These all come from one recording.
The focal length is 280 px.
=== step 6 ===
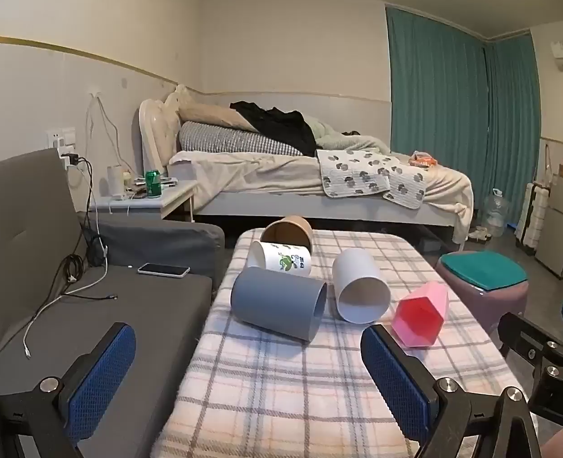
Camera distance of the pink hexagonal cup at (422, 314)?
0.284 meters

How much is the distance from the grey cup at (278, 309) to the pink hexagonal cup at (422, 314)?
0.170 meters

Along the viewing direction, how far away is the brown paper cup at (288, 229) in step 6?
0.460 meters

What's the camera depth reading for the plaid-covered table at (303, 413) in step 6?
0.210 meters

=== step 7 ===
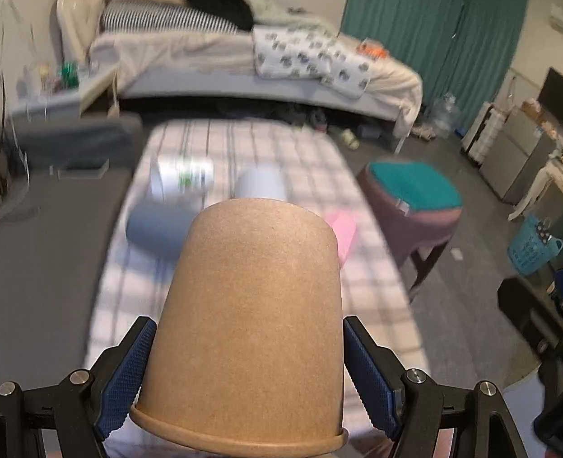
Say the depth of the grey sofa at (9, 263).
0.419 meters

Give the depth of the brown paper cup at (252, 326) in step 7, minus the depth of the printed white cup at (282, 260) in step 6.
-0.315 meters

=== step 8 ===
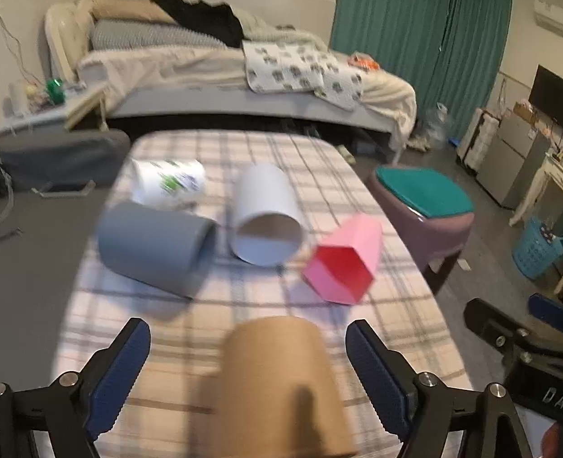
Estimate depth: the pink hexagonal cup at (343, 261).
0.243 meters

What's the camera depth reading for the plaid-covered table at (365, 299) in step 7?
0.343 meters

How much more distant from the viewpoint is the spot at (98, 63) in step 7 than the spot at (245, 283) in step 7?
0.879 meters

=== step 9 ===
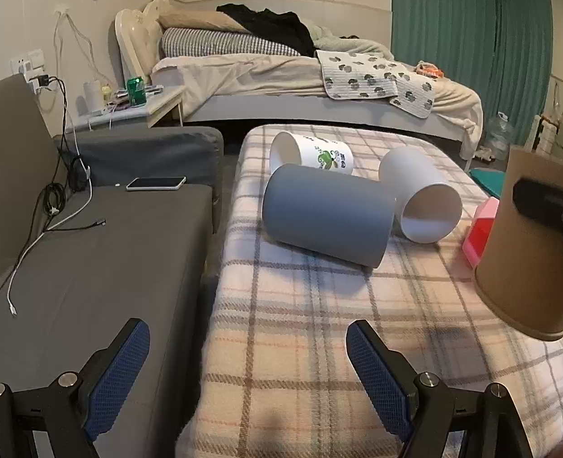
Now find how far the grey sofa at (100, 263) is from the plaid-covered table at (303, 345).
0.484 meters

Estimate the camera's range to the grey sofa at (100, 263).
0.472 meters

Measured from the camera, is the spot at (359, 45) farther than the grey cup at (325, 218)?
yes

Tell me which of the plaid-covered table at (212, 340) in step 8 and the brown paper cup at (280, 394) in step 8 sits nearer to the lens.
the brown paper cup

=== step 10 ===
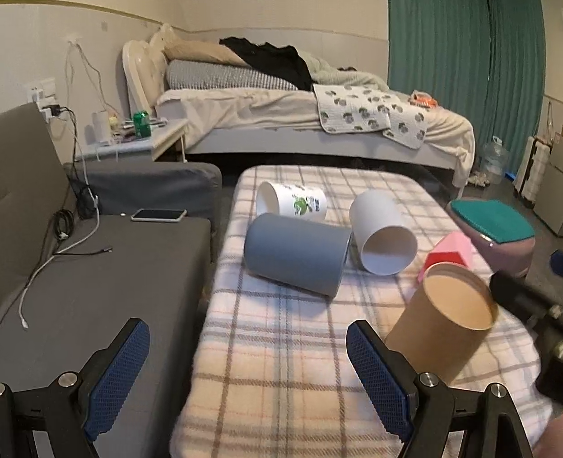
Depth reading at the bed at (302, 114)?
1.419 meters

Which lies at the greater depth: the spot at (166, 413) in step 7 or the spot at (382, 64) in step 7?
the spot at (382, 64) in step 7

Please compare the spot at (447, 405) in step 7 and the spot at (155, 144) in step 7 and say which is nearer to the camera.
the spot at (447, 405) in step 7

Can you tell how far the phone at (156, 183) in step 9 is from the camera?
0.713 meters

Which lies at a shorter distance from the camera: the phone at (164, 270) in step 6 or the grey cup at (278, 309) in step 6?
the grey cup

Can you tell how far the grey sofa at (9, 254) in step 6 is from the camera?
0.462 meters

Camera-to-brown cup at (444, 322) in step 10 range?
0.157 meters

